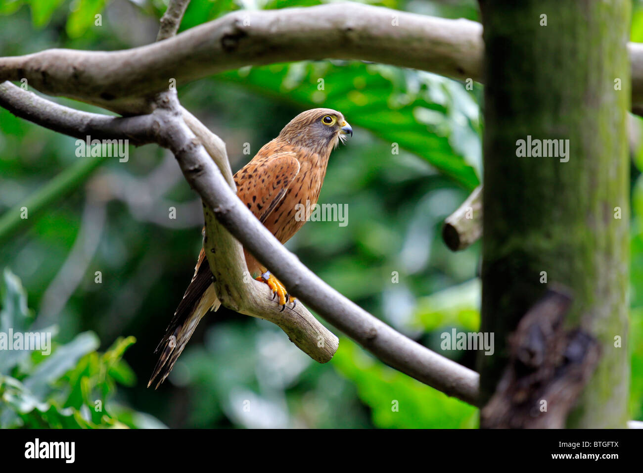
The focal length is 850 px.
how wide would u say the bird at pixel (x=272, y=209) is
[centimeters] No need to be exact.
Looks like 9 cm.

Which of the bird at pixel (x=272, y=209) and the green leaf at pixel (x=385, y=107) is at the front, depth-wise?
The bird, by the look of it.

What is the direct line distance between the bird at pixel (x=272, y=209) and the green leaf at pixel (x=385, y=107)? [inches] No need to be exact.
It's about 12 in.

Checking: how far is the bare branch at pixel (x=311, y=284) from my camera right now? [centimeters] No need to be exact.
Estimated at 67 cm.

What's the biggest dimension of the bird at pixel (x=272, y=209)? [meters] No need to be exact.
Estimated 0.37 m.

